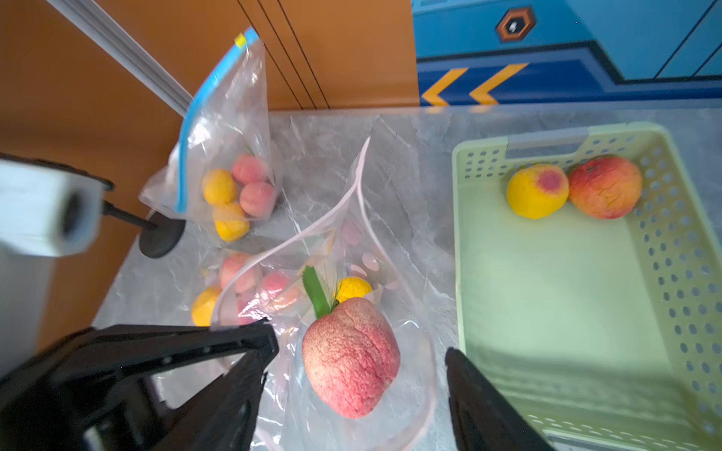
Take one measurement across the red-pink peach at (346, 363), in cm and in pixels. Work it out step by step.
True size ≈ 6.0 cm
Opposite edges: (312, 388), (392, 331)
Size in pixels = √((392 − 312)² + (388 − 331)²) = 98 px
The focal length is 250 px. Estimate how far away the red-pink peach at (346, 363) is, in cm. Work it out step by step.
Depth = focal length × true size / size in pixels = 250 × 6.0 / 98 = 15.3 cm
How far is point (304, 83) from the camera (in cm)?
53.1
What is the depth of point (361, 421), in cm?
32.2
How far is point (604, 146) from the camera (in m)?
0.300
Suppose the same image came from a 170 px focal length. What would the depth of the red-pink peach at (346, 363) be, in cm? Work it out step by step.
Depth = focal length × true size / size in pixels = 170 × 6.0 / 98 = 10.4 cm
